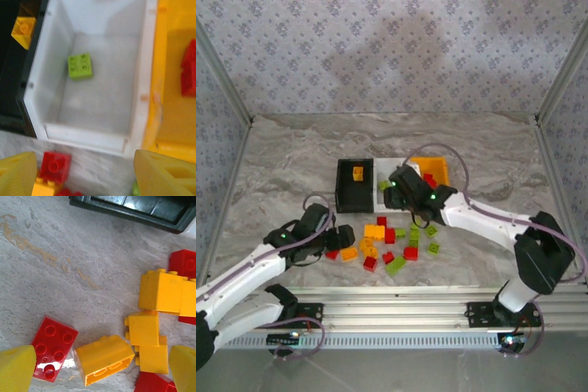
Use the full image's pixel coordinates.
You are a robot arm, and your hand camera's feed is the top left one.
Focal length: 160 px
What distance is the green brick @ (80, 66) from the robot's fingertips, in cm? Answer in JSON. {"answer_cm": 15}
